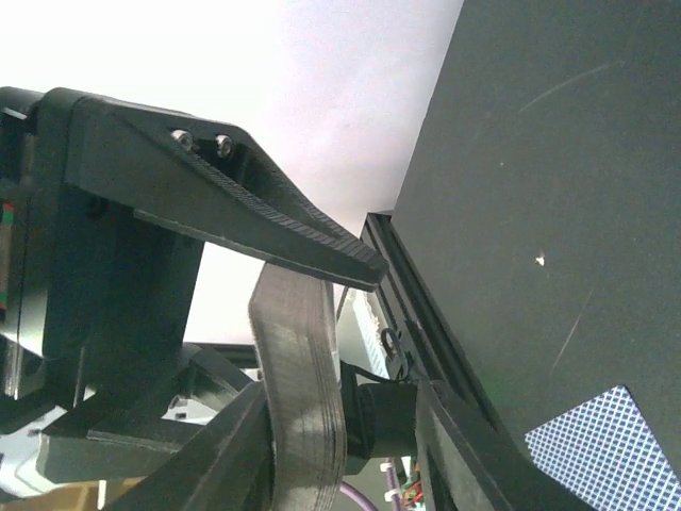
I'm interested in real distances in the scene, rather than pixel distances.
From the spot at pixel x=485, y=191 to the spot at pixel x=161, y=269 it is 280 mm.
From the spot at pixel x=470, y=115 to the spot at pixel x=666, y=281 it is 231 mm.
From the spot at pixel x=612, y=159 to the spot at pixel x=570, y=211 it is 37 mm.
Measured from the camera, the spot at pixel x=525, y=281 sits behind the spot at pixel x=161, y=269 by 152 mm.
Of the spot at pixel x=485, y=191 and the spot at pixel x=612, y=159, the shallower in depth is the spot at pixel x=612, y=159.
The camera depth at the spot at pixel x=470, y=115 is 375 mm.
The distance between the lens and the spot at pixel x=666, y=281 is 194 mm.
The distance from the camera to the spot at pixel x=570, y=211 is 253 mm.
